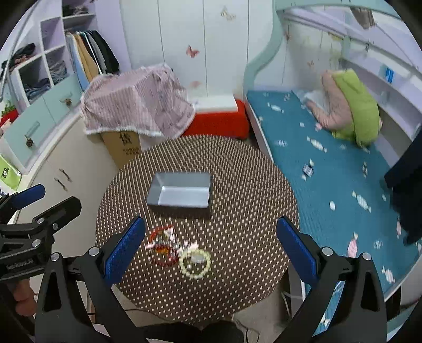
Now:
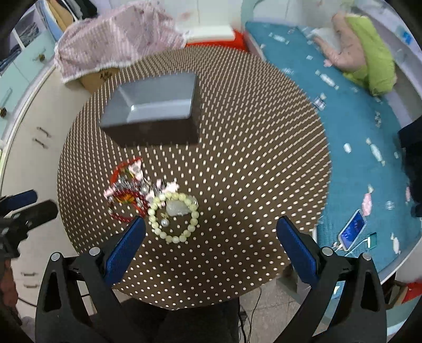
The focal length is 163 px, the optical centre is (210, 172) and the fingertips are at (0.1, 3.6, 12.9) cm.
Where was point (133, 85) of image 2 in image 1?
[165, 174]
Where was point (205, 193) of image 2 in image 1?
[214, 250]
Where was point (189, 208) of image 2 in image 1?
[205, 258]
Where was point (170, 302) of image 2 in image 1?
[189, 317]
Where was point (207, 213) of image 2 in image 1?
[216, 261]
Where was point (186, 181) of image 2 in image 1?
[203, 242]
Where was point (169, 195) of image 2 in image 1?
[193, 250]
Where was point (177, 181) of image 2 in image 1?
[197, 242]
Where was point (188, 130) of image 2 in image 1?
[205, 211]
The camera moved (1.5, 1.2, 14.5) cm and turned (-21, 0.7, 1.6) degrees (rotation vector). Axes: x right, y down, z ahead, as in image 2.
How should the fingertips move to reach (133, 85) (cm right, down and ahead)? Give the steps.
Same point in image 1: (165, 174)
Lens distortion: too large to triangulate
Estimated depth ≈ 21.7 cm
Right of the camera ≈ -12.7 cm
Down from the camera ≈ -14.3 cm
Offset = (right, down, depth) − fingertips = (-12.7, -14.3, 21.7) − (0.1, 3.6, 12.9) = (-12.8, -17.9, 8.8) cm
Between the fingers? no
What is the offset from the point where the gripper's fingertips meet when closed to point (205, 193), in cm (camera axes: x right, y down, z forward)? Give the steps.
Same point in image 1: (214, 250)
Lens distortion: small
Without the rotation = (214, 250) rotated by (21, -0.7, -1.6) degrees = (213, 185)
Disparity in x = 213 − 205 = 8 px, too small to triangulate
Estimated depth ≈ 21.0 cm
Right of the camera ≈ -0.8 cm
Down from the camera ≈ 2.7 cm
Offset = (right, down, depth) − fingertips = (-0.8, 2.7, 21.0) − (0.1, 3.6, 12.9) = (-0.9, -0.9, 8.1) cm
Between the fingers? no
